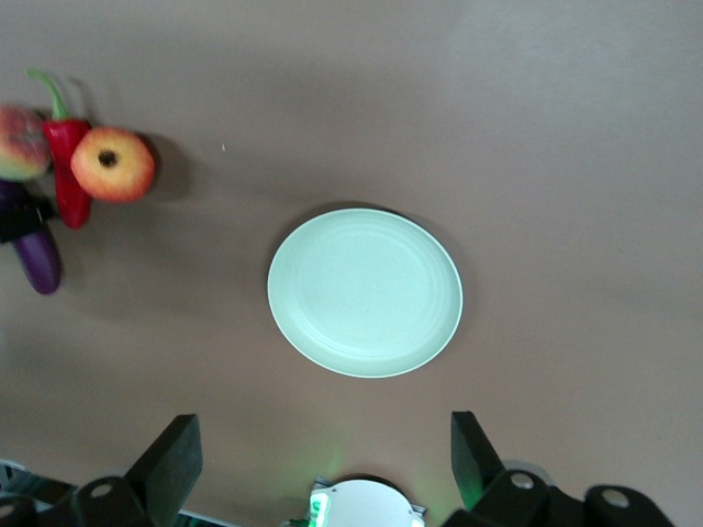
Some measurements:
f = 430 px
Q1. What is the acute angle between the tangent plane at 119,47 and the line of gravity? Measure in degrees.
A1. Approx. 90 degrees

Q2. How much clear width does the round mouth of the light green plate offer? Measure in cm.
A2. Approx. 21.0 cm

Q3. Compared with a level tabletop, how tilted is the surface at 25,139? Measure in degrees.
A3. Approx. 67 degrees

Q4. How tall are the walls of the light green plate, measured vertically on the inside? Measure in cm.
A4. Approx. 1.9 cm

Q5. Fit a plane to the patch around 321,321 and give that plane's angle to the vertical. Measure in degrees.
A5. Approx. 83 degrees

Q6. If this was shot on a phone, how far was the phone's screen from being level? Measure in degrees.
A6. Approx. 28 degrees

